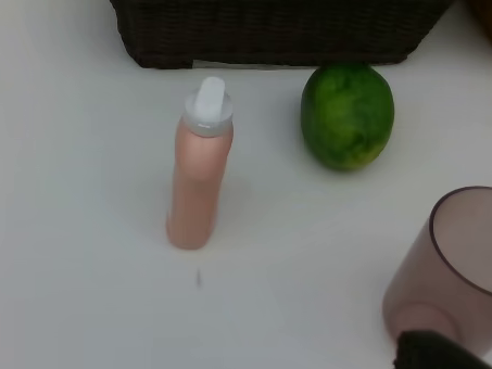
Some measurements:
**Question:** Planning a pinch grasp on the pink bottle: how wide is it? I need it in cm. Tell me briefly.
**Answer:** It's about 2.8 cm across.

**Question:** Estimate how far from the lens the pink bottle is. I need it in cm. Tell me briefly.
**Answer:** The depth is 37.0 cm.

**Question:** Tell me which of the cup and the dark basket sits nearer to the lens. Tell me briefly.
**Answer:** The cup is nearer.

